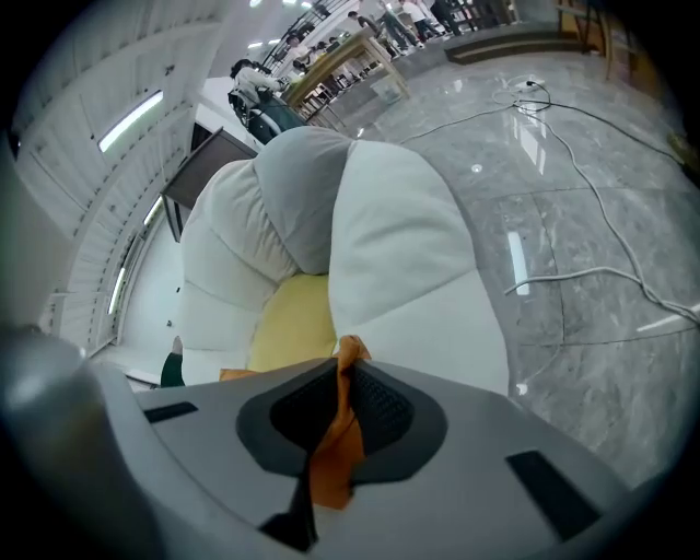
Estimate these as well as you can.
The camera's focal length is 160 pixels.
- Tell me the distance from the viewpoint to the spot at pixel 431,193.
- Approx. 15.2 centimeters
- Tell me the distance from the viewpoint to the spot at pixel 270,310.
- Approx. 44.6 centimeters
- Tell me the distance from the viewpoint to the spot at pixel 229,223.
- Approx. 36.6 centimeters
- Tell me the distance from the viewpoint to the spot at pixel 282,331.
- Approx. 35.2 centimeters
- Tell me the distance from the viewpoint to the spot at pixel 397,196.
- Approx. 16.3 centimeters
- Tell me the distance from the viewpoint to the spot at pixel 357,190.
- Approx. 20.1 centimeters
